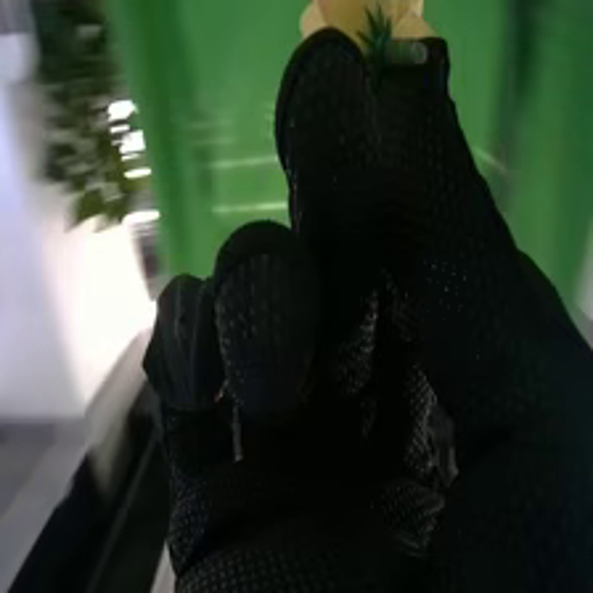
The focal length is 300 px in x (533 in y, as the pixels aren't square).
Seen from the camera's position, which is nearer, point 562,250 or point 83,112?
point 562,250

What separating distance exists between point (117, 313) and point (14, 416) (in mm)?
905

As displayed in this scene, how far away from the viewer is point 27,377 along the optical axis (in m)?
2.44

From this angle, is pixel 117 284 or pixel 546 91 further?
pixel 117 284

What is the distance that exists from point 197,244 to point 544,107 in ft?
4.48

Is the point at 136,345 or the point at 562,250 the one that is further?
the point at 136,345

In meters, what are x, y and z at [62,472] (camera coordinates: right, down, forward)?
(-1.977, 0.836, 2.468)

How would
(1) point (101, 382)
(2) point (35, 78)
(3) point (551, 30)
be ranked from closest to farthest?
(3) point (551, 30) → (2) point (35, 78) → (1) point (101, 382)

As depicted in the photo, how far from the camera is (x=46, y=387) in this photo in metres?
2.47

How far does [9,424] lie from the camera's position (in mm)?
2557

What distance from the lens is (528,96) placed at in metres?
1.04

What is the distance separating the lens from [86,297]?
250.2cm

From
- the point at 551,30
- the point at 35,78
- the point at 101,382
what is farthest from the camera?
the point at 101,382

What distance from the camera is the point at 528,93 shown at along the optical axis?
1042 millimetres

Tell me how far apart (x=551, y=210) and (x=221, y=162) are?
4.289 feet

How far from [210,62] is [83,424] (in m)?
2.38

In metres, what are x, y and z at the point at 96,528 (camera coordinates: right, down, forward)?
(-1.811, 1.175, 2.644)

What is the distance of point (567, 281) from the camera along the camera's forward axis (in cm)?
123.0

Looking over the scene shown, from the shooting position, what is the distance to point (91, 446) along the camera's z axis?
2.60 meters

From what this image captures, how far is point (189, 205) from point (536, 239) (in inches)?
55.69

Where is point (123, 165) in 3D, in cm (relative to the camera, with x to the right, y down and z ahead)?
(-137.3, -56.5, 231.2)

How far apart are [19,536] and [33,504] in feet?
0.48

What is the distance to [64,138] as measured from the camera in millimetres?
2173
